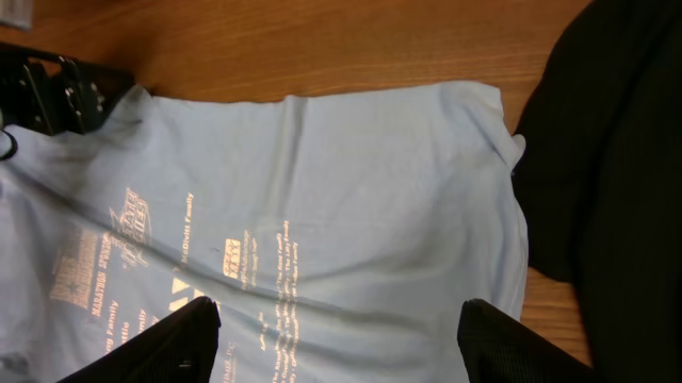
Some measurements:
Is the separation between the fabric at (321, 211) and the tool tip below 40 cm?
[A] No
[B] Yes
B
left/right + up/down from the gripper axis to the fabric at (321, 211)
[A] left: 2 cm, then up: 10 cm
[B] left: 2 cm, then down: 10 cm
B
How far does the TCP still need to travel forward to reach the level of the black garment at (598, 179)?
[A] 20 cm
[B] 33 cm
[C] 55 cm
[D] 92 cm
A
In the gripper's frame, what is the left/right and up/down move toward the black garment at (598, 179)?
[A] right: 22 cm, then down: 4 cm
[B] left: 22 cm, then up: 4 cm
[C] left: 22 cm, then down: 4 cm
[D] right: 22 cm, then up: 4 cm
A
